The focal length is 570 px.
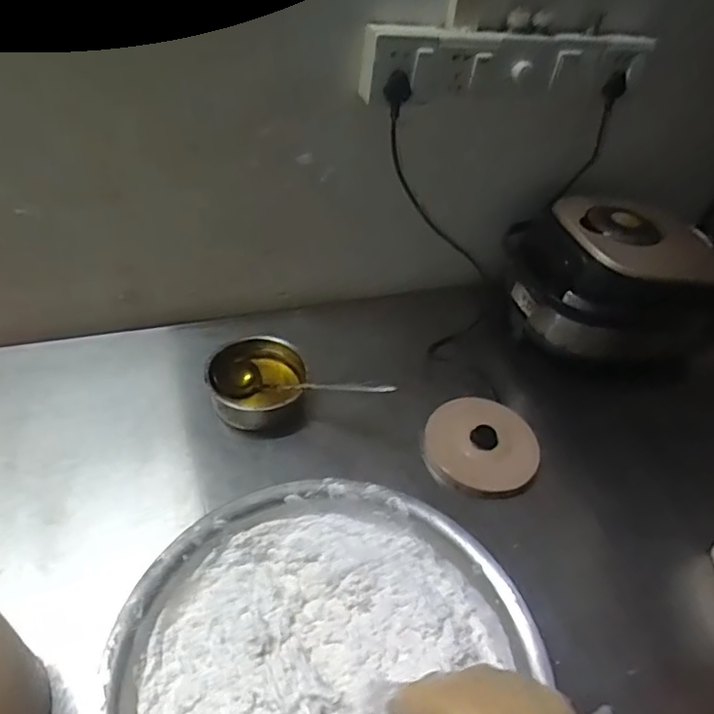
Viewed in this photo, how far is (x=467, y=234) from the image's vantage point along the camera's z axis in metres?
0.868

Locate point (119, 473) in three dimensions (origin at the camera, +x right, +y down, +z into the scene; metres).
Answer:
(-0.311, 0.153, 0.746)

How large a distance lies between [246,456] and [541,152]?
615mm

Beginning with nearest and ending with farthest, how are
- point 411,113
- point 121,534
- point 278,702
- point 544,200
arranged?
point 278,702, point 121,534, point 411,113, point 544,200

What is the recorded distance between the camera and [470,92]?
77.0cm

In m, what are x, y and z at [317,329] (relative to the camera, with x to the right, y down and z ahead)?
(-0.067, -0.047, 0.974)

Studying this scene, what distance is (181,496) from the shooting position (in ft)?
2.403

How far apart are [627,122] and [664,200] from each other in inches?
6.23

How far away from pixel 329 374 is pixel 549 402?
1.207 ft

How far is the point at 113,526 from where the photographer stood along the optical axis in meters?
0.685

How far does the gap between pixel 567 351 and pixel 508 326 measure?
0.330ft

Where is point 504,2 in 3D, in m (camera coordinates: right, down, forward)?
(0.187, -0.448, 0.719)

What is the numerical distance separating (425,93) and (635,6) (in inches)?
12.08

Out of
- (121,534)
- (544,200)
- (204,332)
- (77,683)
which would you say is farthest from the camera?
(204,332)

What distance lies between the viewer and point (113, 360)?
0.918 meters

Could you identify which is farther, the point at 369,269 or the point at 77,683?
the point at 369,269

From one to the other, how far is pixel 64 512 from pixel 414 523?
0.419 m

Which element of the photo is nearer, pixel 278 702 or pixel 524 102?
pixel 278 702

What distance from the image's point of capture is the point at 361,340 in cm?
96.8

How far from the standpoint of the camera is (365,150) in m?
0.775

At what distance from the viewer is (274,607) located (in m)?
0.545

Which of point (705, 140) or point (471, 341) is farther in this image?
point (705, 140)

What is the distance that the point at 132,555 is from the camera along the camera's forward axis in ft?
2.163
